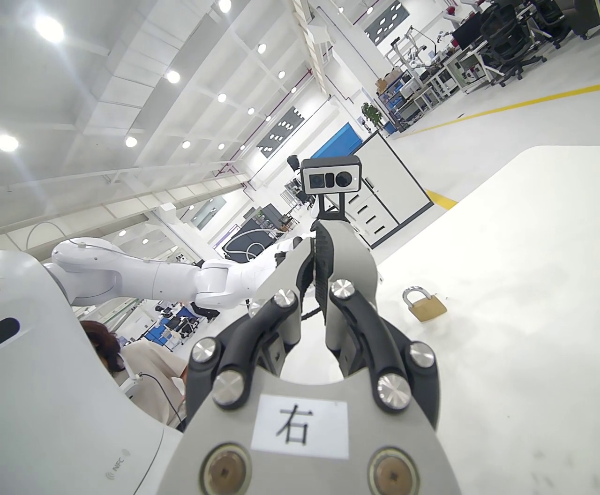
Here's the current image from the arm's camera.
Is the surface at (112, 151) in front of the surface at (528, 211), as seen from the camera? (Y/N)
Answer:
N
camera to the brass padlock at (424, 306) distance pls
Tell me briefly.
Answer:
Somewhere near 34 cm.
